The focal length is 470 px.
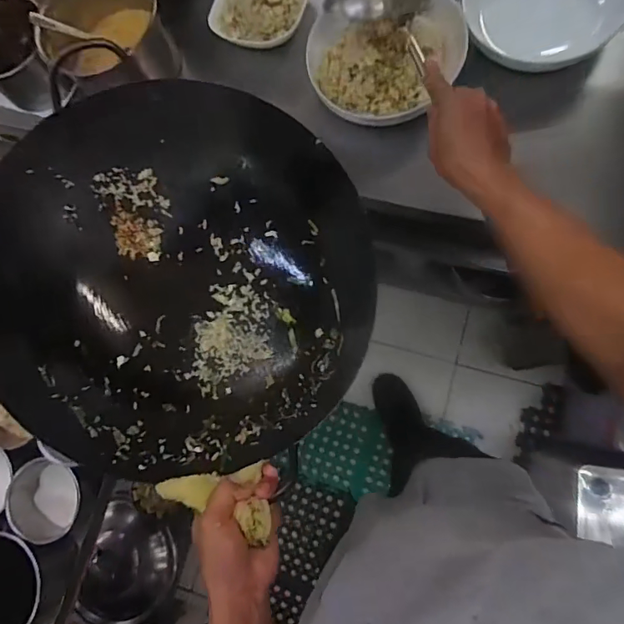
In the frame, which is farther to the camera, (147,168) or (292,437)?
(147,168)

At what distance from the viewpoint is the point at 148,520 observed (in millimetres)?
1402

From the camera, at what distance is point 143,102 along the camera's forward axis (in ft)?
1.80

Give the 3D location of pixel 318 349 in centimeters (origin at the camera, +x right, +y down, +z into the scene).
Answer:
(0.6, 4.7, 57.5)

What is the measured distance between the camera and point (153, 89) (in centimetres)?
54.5

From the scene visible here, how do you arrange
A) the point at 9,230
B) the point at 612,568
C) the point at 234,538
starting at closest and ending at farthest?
the point at 612,568 < the point at 234,538 < the point at 9,230

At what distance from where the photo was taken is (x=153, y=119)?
0.56 meters

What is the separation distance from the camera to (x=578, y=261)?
1.319 feet

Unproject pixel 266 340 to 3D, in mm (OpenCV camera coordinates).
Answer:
(-59, 37, 603)

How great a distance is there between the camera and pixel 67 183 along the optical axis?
0.55 m

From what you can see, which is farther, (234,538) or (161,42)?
(161,42)

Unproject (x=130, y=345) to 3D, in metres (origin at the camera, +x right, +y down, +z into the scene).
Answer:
(-0.229, 0.043, 0.584)

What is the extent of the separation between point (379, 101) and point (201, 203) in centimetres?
29.6

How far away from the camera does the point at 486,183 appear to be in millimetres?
495

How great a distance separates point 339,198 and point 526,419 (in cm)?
110.3

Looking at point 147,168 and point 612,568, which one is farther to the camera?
point 147,168

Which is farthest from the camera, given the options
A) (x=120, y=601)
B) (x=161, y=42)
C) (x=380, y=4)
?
(x=120, y=601)

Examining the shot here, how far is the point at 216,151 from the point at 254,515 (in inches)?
16.82

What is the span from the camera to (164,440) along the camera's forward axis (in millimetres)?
527

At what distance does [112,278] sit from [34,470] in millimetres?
395

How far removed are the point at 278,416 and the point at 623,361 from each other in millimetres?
335

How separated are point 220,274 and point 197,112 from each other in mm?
200

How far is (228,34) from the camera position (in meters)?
0.75
